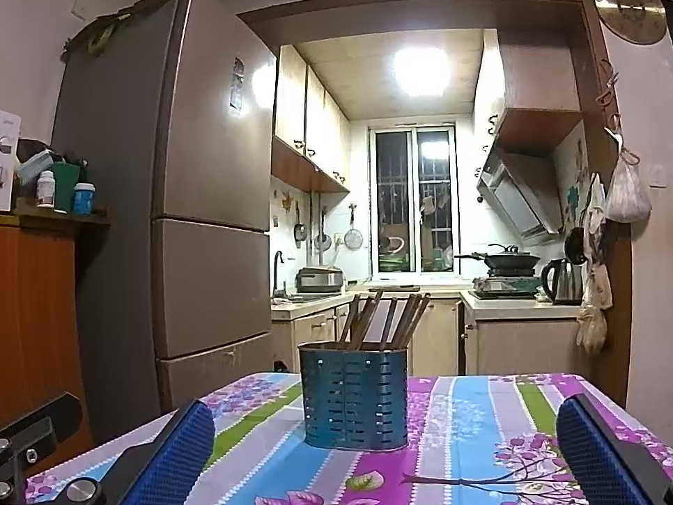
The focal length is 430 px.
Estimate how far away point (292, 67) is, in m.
2.321
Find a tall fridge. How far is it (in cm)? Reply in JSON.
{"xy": [169, 109], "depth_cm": 94.7}
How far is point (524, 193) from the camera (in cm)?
234.5
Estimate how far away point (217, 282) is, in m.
1.167
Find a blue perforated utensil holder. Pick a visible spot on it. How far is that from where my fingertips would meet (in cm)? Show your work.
Where the fingertips would meet: at (385, 392), depth ≈ 12.9 cm
Blue perforated utensil holder: at (355, 391), depth ≈ 55.1 cm
Forward = object depth − fingertip depth = 55.1 − 12.9 = 42.2 cm
Right of the fingertips ≈ -3.6 cm
Down from the fingertips ≈ 11.8 cm
Total distance = √(forward² + right² + down²) = √(42.2² + (-3.6)² + 11.8²) = 44.0 cm
